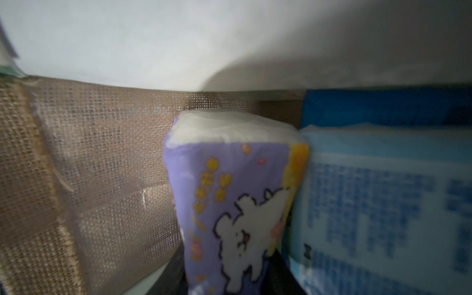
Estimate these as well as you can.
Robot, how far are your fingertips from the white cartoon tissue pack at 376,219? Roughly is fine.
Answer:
Approximately 3 inches
